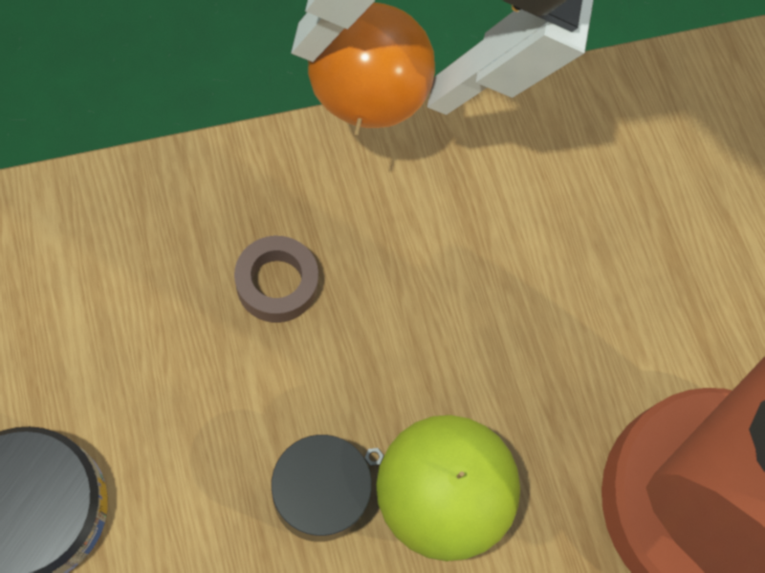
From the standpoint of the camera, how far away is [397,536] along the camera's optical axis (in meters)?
0.516

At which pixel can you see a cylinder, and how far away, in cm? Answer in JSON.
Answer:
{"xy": [320, 487], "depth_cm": 52.3}

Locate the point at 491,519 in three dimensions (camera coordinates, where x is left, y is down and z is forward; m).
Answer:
(-0.058, 0.124, 0.499)

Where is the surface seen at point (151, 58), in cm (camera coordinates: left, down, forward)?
(33.0, -32.6, 134.4)

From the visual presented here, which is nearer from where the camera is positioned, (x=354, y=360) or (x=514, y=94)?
(x=514, y=94)

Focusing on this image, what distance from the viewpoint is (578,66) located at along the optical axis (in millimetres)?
680

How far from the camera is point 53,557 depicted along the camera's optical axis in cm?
50.2

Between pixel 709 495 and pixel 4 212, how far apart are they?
45.3 centimetres

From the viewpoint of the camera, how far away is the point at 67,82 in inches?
51.94

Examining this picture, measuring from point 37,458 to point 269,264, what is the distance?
0.602ft

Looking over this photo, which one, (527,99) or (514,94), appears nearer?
(514,94)

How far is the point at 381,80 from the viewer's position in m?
0.508

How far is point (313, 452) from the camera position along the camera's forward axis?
529 millimetres

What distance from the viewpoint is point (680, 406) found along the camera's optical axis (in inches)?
22.09

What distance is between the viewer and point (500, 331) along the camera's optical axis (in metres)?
0.605

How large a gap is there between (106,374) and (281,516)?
0.480ft

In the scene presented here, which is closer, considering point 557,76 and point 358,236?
point 358,236

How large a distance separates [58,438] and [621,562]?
335 millimetres
